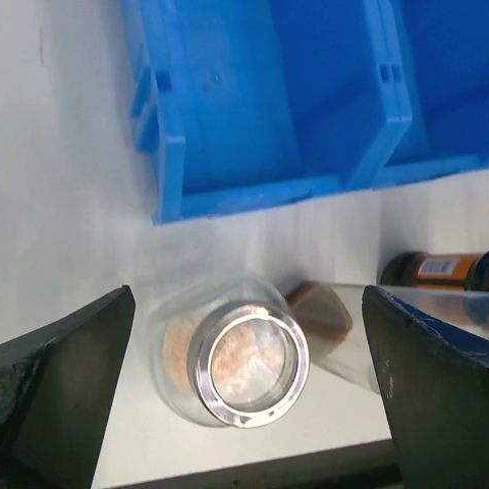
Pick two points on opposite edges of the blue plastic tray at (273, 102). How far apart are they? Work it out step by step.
Physical size ≈ 17.6 cm
Opposite edges: (131, 112), (405, 89)
Apparent size = √((405 − 131)² + (112 − 89)²) = 275 px
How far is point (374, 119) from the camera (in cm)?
25.9
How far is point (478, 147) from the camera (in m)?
0.356
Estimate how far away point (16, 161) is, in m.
0.271
